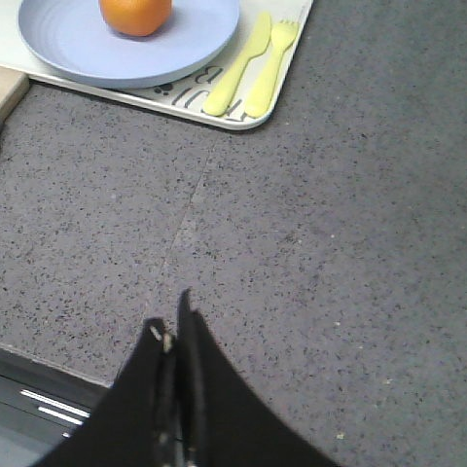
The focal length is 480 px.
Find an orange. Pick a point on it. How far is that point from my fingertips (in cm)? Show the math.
Where the fingertips would meet: pixel (178, 353), depth ≈ 11.7 cm
Orange: pixel (128, 17), depth ≈ 46.8 cm
Forward = object depth − fingertip depth = 46.8 − 11.7 = 35.1 cm
Right of the fingertips ≈ -3.9 cm
Down from the fingertips ≈ -23.1 cm
Total distance = √(forward² + right² + down²) = √(35.1² + (-3.9)² + (-23.1)²) = 42.2 cm
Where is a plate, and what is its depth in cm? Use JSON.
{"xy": [66, 33], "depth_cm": 51.8}
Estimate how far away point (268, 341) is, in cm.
32.3
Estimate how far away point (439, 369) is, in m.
0.31
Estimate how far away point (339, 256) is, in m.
0.36
